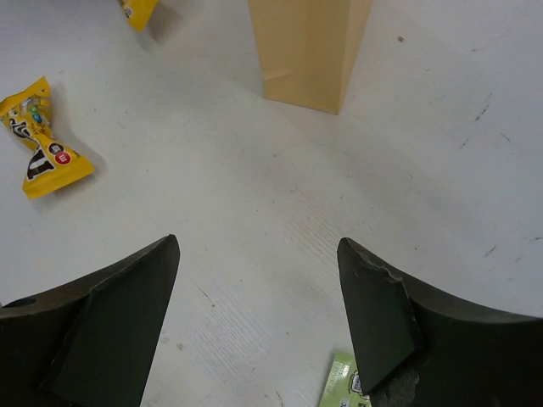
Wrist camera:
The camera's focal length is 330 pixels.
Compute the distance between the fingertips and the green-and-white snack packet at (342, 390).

Approximately 20.0 cm

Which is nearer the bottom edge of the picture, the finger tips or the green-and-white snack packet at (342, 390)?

The green-and-white snack packet at (342, 390)

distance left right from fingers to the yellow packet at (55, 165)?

Left 20.0 cm

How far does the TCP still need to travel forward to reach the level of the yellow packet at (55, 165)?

Approximately 14.6 cm

